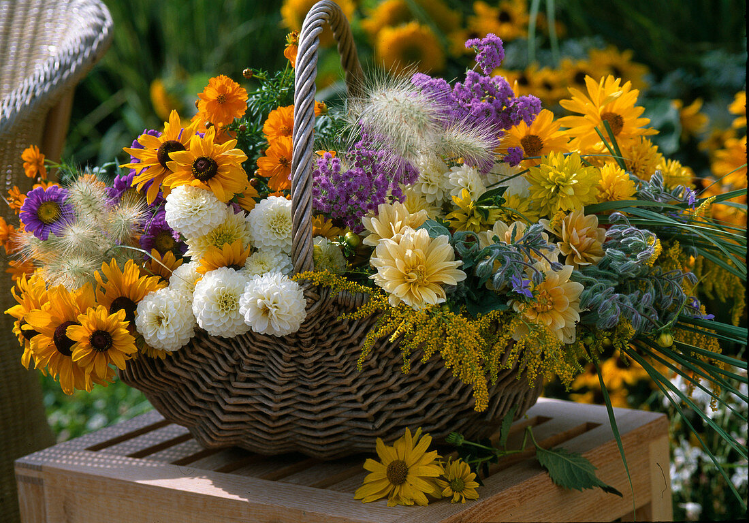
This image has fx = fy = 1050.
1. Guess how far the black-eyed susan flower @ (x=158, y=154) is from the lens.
987 mm
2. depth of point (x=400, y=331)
903 mm
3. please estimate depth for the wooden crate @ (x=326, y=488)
1011 mm
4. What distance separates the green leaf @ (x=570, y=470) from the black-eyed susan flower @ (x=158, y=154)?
500 mm
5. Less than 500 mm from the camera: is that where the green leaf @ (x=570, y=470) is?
No
